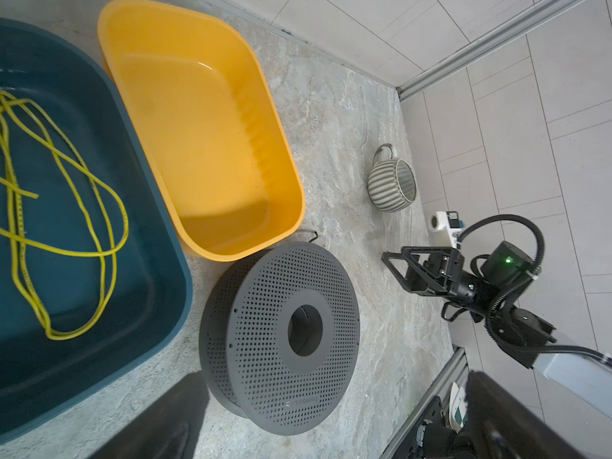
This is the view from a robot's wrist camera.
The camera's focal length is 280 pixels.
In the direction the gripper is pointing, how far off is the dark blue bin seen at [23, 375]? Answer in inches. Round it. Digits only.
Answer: 3
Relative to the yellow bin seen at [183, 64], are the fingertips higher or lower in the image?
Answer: Lower
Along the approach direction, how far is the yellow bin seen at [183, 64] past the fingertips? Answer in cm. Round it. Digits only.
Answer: 32
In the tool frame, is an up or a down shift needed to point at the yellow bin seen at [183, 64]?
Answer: up
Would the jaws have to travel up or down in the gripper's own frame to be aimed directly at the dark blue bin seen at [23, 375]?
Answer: down
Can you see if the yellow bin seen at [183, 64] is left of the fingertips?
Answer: Yes
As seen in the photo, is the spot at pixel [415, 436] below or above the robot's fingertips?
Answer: Below
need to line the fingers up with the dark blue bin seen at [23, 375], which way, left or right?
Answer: left
